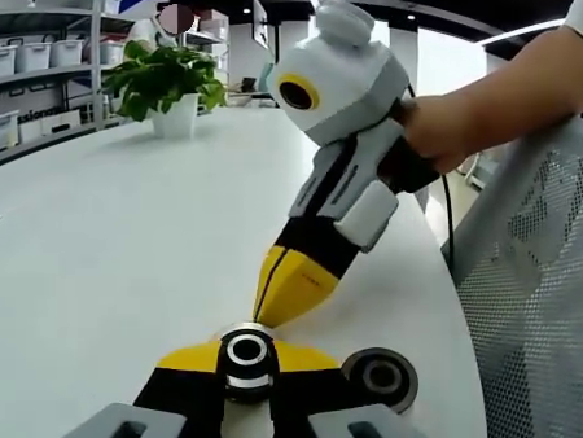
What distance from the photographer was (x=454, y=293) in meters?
0.195

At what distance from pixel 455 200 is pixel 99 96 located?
3695 millimetres

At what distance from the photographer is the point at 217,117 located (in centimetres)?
123.7

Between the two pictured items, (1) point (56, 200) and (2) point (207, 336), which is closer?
(2) point (207, 336)

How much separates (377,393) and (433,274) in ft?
0.488

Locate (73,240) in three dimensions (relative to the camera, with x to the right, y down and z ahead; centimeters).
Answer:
(-22.4, 2.2, 21.7)

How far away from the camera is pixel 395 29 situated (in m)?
4.364

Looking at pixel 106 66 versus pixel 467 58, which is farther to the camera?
pixel 467 58

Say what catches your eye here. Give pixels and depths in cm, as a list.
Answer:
- wheel [248,351]: 12.5 cm

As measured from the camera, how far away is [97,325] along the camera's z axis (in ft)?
0.444

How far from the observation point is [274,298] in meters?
0.138

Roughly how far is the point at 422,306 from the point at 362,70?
0.165 meters

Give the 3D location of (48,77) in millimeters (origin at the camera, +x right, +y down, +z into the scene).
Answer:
(-1861, -1148, 1286)

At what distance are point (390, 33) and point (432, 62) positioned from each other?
1.038 meters

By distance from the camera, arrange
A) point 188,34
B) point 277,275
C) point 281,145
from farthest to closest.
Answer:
point 188,34, point 281,145, point 277,275

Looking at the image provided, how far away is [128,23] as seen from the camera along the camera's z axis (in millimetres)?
1913

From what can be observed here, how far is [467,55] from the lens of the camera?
4136 millimetres

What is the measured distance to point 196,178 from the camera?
1.310 ft
